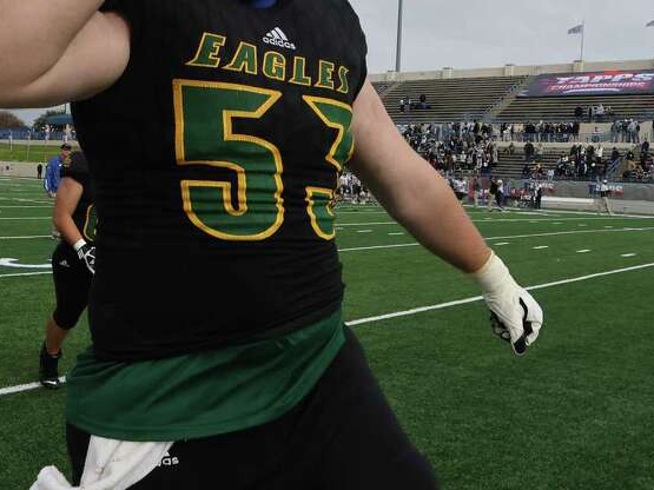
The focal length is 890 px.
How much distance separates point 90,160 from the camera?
62.5 inches

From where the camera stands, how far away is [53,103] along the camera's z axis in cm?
143

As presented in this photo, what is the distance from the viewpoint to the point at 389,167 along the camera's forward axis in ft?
7.02

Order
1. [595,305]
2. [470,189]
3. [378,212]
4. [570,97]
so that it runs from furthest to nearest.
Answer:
[570,97] → [470,189] → [378,212] → [595,305]

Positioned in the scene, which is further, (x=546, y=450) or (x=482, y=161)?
(x=482, y=161)

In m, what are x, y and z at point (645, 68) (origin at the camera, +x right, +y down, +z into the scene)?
(22.23, -12.46, 65.27)

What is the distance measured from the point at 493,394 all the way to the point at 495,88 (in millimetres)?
64503

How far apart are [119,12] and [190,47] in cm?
14

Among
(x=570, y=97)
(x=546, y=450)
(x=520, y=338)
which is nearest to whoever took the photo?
(x=520, y=338)

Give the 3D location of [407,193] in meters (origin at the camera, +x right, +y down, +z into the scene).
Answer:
(0.19, -0.12, 2.16)

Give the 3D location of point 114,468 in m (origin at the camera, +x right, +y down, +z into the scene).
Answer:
(-0.38, 0.40, 1.56)

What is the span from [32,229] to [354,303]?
9666mm

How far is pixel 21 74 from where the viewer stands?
131cm

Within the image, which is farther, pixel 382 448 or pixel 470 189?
pixel 470 189

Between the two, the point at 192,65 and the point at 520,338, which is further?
the point at 520,338

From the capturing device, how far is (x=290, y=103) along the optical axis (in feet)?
5.69

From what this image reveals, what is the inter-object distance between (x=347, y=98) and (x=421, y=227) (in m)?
0.44

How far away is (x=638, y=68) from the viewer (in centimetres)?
6567

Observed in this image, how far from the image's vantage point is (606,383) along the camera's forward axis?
22.1 feet

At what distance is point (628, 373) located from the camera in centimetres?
709

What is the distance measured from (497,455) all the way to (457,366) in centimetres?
209

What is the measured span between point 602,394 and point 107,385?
17.5ft

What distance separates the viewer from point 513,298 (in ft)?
7.78
